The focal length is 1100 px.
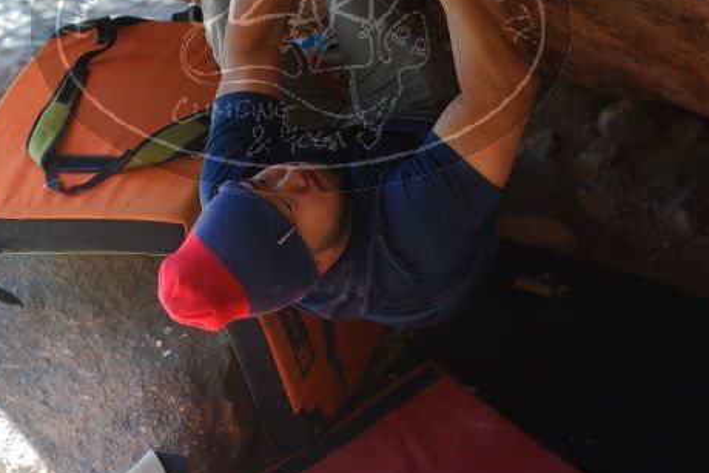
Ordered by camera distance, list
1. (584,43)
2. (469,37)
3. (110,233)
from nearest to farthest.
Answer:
(469,37) → (110,233) → (584,43)

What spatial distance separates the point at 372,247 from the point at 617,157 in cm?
169

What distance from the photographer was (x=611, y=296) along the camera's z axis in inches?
123

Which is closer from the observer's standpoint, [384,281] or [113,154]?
[384,281]

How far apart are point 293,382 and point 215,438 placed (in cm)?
25

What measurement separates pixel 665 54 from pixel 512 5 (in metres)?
0.82

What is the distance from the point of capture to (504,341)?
10.0 ft

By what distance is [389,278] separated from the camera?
7.15 ft

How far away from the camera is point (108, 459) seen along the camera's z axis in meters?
2.75

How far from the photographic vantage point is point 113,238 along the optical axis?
2.55 meters

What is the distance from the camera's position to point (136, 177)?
2553 mm

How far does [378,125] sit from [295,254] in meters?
0.46

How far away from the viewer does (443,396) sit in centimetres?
286

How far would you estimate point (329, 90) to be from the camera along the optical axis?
251 cm

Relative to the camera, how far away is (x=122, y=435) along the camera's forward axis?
274cm

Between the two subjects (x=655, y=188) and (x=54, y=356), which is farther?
(x=655, y=188)

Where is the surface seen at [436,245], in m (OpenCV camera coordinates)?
(0.16, 0.02, 2.10)

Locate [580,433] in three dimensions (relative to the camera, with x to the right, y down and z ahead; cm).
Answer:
(56, 49, 280)

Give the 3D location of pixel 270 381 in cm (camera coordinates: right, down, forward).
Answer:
(-21, 35, 268)

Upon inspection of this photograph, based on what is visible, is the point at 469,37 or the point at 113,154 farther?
the point at 113,154

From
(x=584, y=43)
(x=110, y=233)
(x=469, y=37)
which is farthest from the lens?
(x=584, y=43)

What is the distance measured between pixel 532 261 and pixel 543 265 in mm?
35

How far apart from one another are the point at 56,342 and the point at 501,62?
4.89ft
